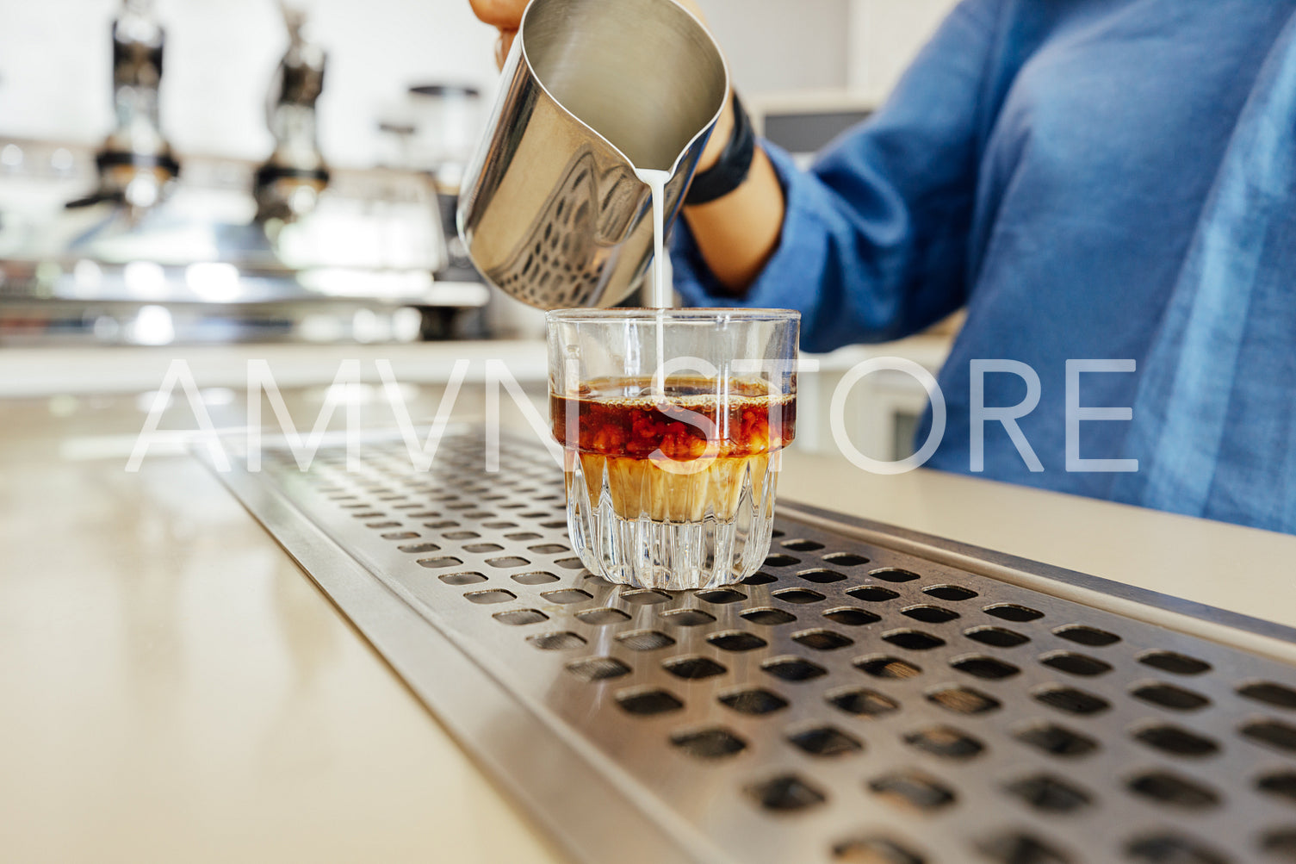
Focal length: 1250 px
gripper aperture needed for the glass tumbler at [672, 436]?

7.6 cm

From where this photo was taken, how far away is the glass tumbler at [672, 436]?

39.1 cm

